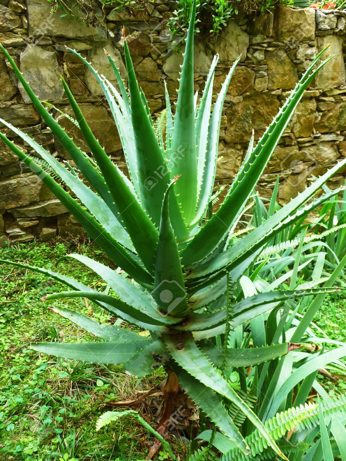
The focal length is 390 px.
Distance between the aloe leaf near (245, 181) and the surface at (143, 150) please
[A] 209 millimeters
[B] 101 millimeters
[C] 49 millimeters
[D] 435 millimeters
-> [A] 209 millimeters
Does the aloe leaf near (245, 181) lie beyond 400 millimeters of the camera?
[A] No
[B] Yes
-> [B] Yes
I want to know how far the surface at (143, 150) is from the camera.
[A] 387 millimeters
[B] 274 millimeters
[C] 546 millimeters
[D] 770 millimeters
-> [D] 770 millimeters
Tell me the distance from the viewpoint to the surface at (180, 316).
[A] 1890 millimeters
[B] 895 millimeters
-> [B] 895 millimeters
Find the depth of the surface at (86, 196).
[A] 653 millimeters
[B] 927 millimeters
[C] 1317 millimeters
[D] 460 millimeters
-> [B] 927 millimeters
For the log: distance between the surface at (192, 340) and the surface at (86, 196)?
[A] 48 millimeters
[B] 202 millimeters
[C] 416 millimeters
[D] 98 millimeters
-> [C] 416 millimeters
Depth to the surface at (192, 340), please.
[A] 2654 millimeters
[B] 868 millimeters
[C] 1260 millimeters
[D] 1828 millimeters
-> [B] 868 millimeters
